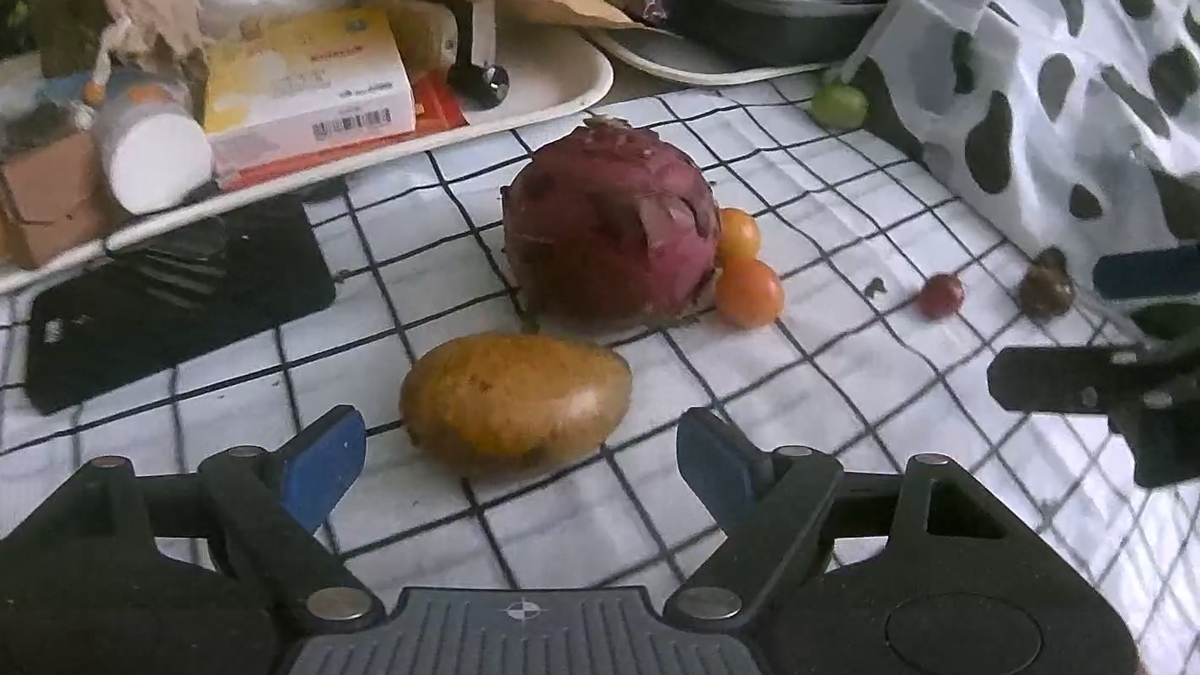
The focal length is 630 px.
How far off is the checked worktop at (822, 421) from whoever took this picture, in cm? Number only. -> 21.0
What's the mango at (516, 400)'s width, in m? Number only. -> 0.043
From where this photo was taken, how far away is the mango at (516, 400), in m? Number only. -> 0.180
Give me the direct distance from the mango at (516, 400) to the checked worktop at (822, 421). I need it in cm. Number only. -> 11.9
